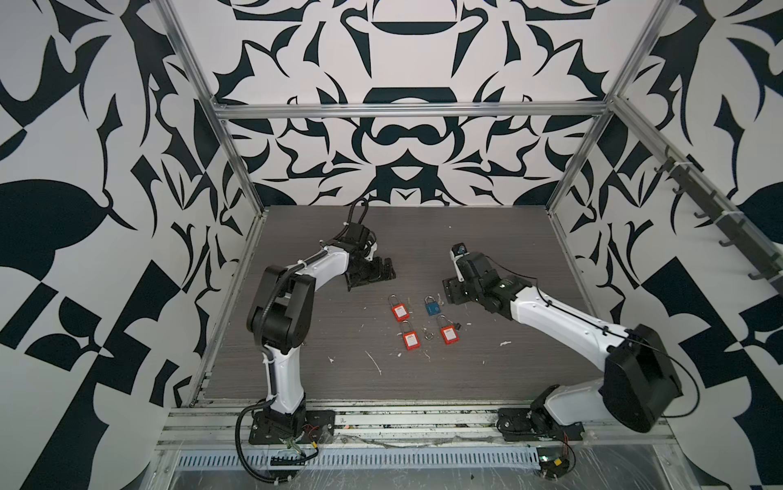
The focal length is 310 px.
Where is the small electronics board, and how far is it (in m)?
(550, 459), 0.724 m
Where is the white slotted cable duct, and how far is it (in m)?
(482, 456), 0.718 m
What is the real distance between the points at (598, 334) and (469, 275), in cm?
26.6
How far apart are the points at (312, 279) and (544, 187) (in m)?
1.029
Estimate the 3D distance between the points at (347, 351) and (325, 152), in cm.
67.7
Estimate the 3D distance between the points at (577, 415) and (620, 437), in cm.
29.3
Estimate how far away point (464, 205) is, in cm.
130.2
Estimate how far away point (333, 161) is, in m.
1.130
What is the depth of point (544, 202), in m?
1.290
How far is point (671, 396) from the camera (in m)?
0.448
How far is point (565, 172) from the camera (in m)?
1.157
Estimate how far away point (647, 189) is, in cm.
82.3
